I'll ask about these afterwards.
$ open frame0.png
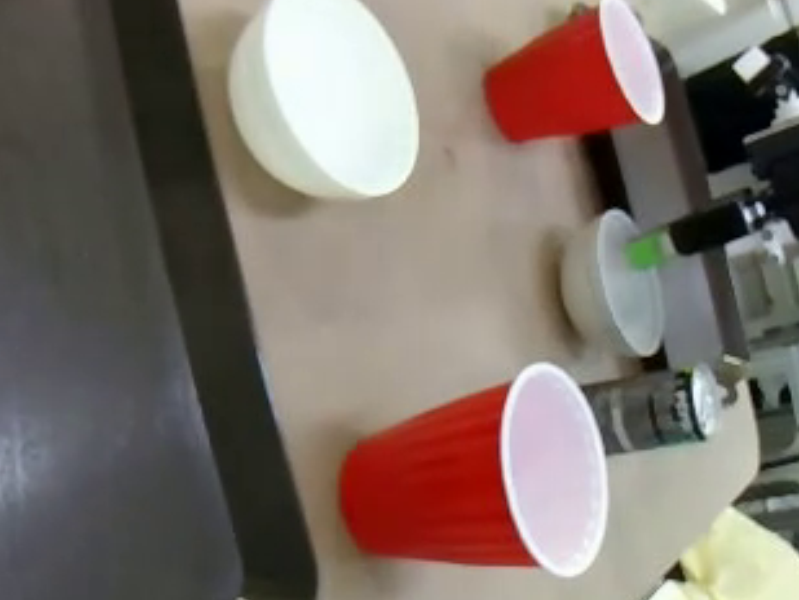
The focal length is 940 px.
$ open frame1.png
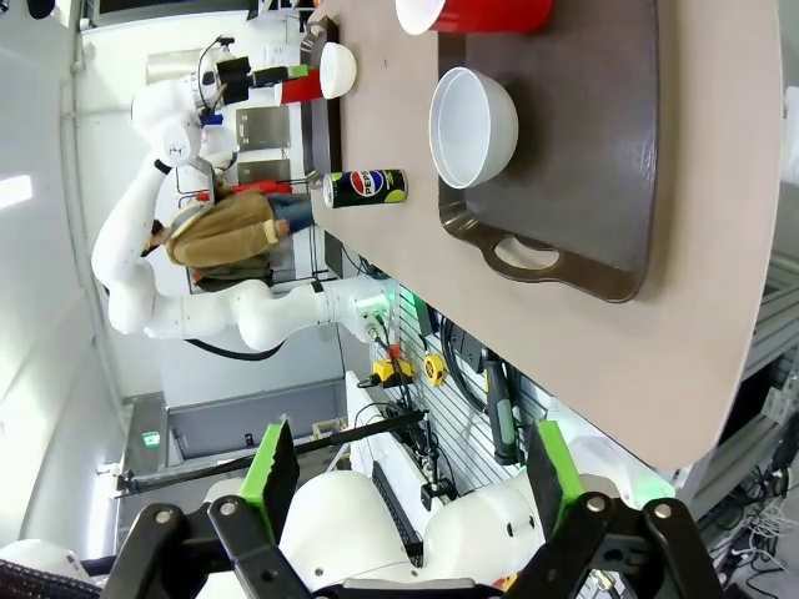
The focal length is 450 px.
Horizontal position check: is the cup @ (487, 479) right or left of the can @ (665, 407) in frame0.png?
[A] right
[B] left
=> [B] left
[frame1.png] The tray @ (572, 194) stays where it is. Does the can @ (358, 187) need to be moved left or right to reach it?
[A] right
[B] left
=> [A] right
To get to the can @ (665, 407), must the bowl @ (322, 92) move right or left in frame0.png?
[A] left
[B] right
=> [B] right
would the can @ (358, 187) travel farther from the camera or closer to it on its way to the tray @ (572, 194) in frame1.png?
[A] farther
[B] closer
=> [B] closer
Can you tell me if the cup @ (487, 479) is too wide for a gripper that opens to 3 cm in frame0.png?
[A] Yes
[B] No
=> [A] Yes
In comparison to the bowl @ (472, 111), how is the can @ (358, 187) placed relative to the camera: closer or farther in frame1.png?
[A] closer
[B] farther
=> [B] farther
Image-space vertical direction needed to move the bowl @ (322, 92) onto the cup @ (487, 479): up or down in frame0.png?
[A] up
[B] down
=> [B] down
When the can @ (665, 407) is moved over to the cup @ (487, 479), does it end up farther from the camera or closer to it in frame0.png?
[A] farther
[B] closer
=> [B] closer
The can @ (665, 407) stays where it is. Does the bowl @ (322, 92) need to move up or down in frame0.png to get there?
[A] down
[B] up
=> [A] down
